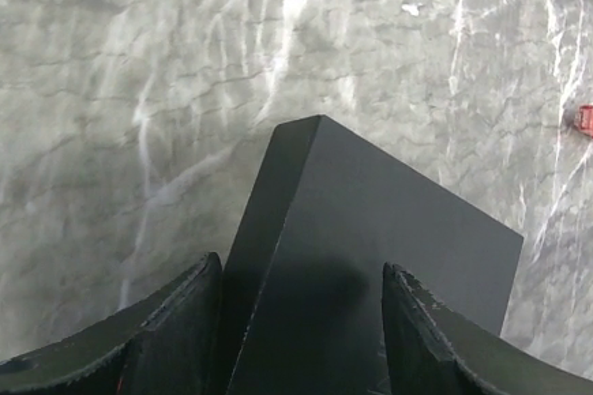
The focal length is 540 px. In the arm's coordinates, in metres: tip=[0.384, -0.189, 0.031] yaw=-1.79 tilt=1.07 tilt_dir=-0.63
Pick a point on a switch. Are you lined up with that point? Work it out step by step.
Switch: pixel (366, 263)
Where the gripper would land if lowered vertically: (301, 273)
Gap right in the picture ~ 0.017 m
Gap up in the picture ~ 0.003 m
Picture right, in the arm's axes = (cos(yaw), sin(yaw)) = (cos(-1.79), sin(-1.79)) = (-0.217, -0.976)
Picture up, in the arm's axes = (-sin(yaw), cos(yaw)) = (0.976, -0.217)
Move = gap right * picture right + gap up * picture up = 0.017 * (-0.217, -0.976) + 0.003 * (0.976, -0.217) = (-0.001, -0.017) m
Target = tip + move = (0.384, -0.189) + (-0.001, -0.017) = (0.383, -0.206) m
Length of the move = sqrt((-0.001)**2 + (-0.017)**2) = 0.017 m
Lined up (within 0.02 m)? 0.017 < 0.02, so yes
